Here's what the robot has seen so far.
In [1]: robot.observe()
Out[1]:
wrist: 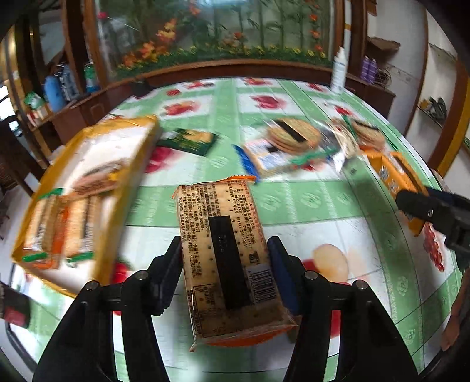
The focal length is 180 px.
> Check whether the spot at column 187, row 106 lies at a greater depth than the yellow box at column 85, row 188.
yes
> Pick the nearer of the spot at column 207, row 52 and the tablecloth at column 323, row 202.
It looks like the tablecloth at column 323, row 202 is nearer.
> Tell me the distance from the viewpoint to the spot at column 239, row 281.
9.3 cm.
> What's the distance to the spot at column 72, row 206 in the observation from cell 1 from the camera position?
Its depth is about 17.4 cm.
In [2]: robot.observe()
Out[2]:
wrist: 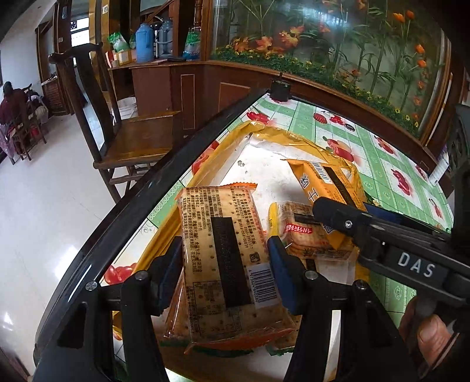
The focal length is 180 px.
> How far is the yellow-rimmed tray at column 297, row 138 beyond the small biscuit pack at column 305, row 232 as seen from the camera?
Around 9.7 cm, I think.
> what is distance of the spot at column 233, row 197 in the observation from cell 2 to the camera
I'd estimate 13.1 cm.
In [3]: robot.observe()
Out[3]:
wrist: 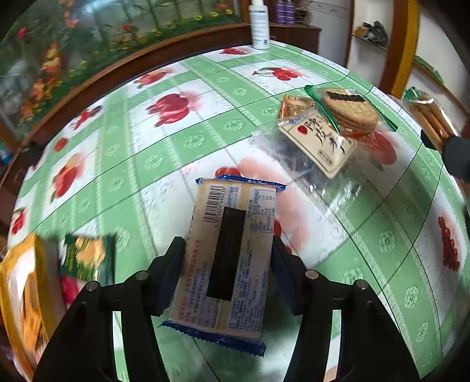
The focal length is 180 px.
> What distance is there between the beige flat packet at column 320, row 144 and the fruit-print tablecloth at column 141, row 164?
Roughly 17.5 cm in a straight line.
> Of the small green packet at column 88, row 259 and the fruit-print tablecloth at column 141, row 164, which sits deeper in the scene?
The fruit-print tablecloth is more distant.
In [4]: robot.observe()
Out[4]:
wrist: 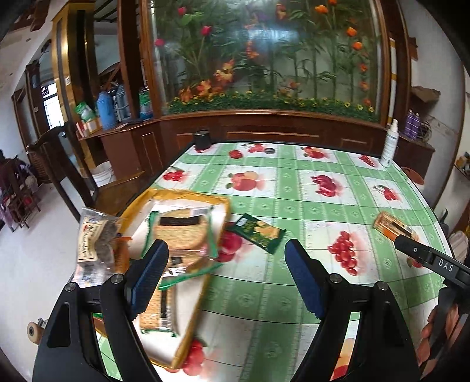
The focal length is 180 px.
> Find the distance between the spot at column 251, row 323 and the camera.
It's roughly 18.3 cm from the lens.
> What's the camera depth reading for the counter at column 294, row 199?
Depth: 36.4 cm.
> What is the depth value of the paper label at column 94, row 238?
Looks like 16.3 cm.
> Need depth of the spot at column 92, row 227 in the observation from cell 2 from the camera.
About 91.7 cm.
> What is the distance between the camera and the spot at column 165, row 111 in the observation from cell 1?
The spot at column 165, row 111 in the observation from cell 1 sits about 37.4 cm away.
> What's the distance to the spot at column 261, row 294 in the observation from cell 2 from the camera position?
It's about 8.9 cm away.
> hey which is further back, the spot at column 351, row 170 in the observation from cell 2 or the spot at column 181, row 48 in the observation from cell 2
The spot at column 181, row 48 in the observation from cell 2, by depth.
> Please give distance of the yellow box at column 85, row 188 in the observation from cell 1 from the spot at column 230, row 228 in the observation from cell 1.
Best guess: 19.0 cm.
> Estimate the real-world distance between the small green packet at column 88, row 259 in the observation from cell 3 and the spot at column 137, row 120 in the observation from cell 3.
Just about 20.2 cm.
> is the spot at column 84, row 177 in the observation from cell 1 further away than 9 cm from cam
yes
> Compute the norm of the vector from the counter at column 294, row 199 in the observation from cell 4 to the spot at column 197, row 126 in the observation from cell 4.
That's roughly 110.0 cm.
